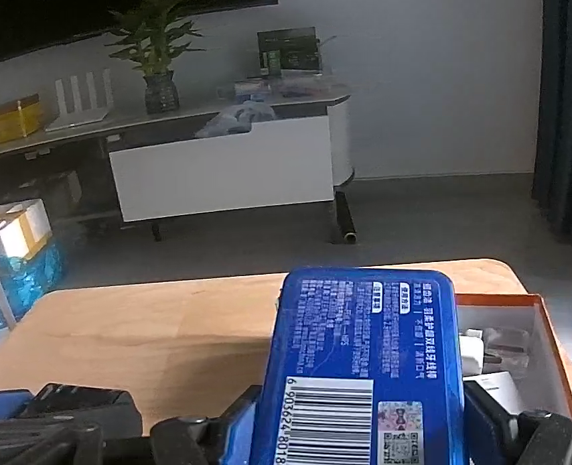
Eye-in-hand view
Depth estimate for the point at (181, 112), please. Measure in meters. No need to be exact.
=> 1.4
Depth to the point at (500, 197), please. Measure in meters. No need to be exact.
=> 1.6
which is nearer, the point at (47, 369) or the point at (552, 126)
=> point at (47, 369)
